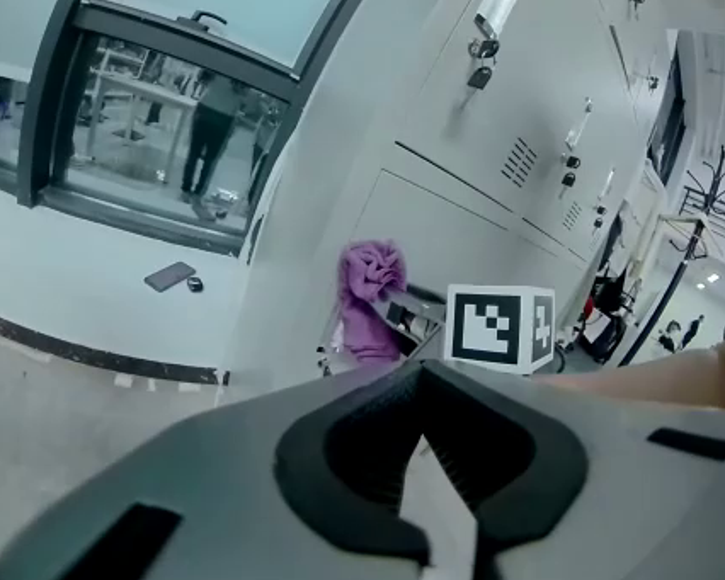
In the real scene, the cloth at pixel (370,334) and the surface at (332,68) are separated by 526 millimeters, point to point.
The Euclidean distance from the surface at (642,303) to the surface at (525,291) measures 7173 millimeters.
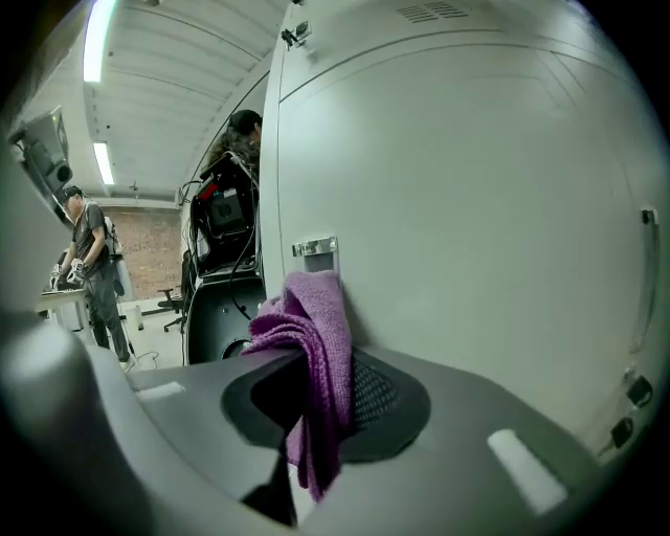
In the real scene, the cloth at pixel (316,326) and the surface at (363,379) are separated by 42 millimeters, point to point.
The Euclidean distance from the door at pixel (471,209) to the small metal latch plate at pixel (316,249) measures 106 millimeters.
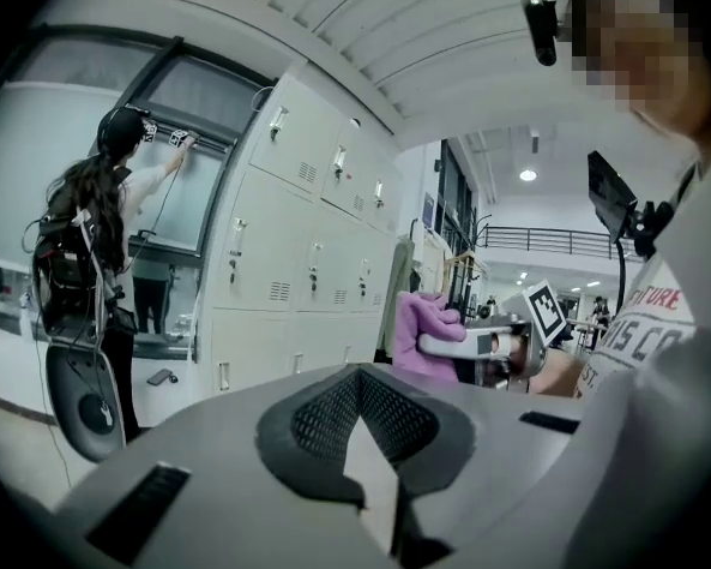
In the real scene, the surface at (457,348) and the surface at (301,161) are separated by 743 millimeters, point to point.
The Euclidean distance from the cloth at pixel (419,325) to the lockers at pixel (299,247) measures 587 millimeters.
